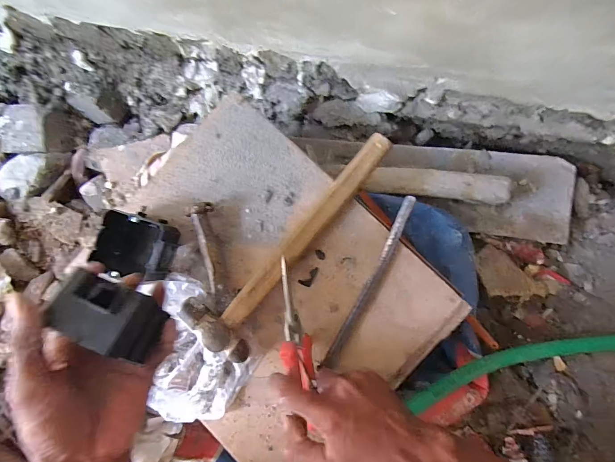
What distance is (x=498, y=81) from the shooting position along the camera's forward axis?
384 mm

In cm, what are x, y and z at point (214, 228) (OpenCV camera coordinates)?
(-10.4, -0.3, 38.7)

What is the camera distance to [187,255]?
1.291 feet

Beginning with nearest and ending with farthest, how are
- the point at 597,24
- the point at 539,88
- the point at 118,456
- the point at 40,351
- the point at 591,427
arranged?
the point at 40,351, the point at 118,456, the point at 597,24, the point at 539,88, the point at 591,427

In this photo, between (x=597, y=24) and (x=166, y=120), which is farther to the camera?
(x=166, y=120)

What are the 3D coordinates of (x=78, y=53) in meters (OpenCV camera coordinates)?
(-0.328, -0.254, 0.493)

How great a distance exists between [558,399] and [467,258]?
0.249 metres

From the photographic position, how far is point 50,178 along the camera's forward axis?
54.1 centimetres

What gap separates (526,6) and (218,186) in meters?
0.333

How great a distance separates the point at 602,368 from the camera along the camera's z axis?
47.7 cm

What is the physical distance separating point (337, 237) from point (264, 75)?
0.831 ft

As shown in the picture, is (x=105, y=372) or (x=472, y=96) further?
(x=472, y=96)

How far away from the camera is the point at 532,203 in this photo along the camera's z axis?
0.483 metres

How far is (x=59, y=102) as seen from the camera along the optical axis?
54.1 cm

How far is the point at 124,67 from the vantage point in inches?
19.95

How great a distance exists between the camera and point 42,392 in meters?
0.226

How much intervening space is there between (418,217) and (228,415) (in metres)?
0.328

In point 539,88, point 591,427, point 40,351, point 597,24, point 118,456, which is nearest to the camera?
point 40,351

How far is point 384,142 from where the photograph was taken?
36.6cm

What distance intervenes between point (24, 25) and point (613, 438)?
980mm

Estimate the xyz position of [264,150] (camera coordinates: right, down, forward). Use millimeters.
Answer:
(-49, -91, 391)

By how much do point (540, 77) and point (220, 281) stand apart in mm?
408

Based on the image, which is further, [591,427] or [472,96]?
[591,427]
